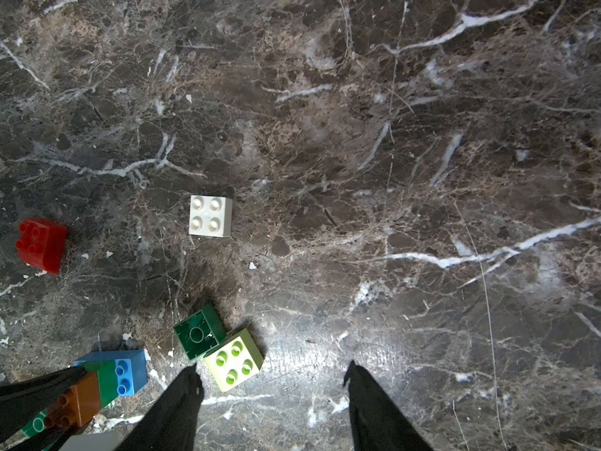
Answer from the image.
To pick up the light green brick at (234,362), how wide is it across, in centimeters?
4.5 centimeters
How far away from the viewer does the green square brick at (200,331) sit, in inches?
8.8 inches
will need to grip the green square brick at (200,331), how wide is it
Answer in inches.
1.5 inches
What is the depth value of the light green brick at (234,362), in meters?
0.213 meters
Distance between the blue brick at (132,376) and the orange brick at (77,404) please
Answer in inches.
1.7 inches
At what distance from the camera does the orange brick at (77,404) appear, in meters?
0.197 meters
